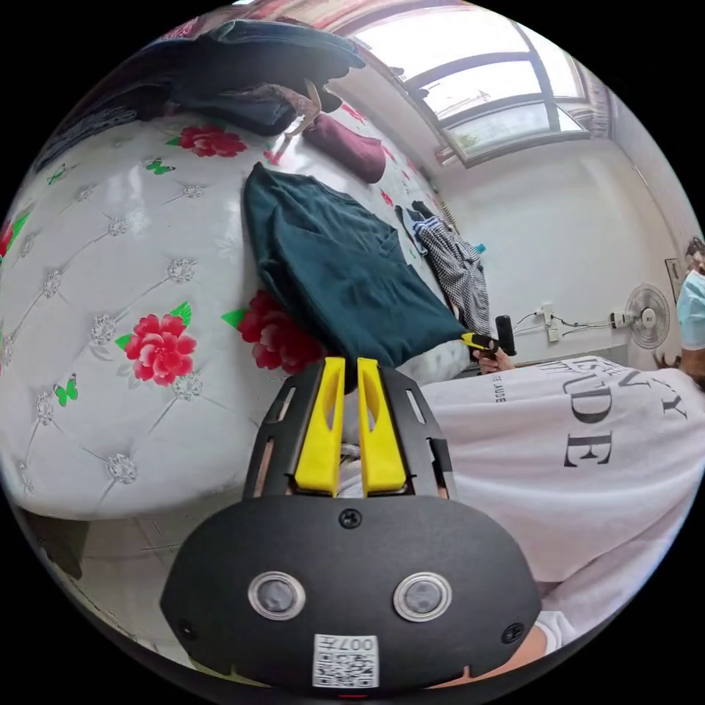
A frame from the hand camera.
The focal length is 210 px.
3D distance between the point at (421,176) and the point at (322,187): 186.6 centimeters.
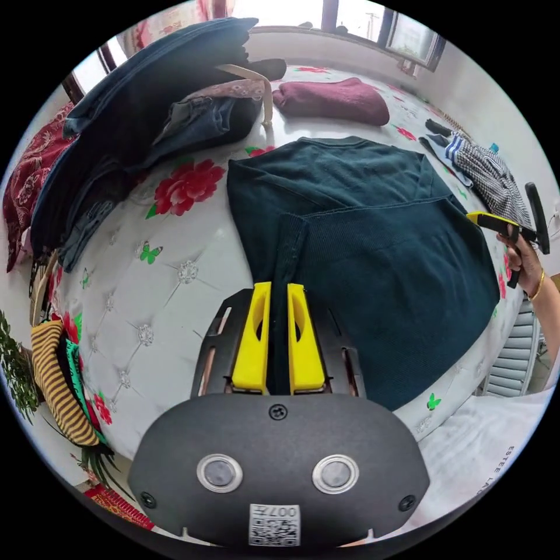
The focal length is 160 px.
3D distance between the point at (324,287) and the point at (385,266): 8.8 centimeters.
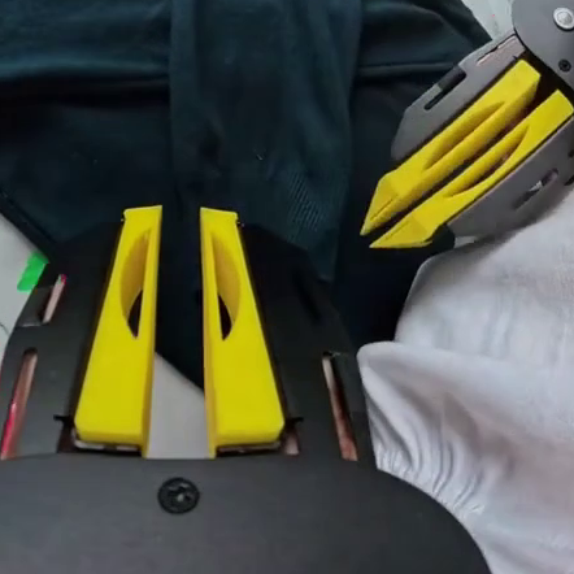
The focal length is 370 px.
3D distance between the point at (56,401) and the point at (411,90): 33.2 centimeters.
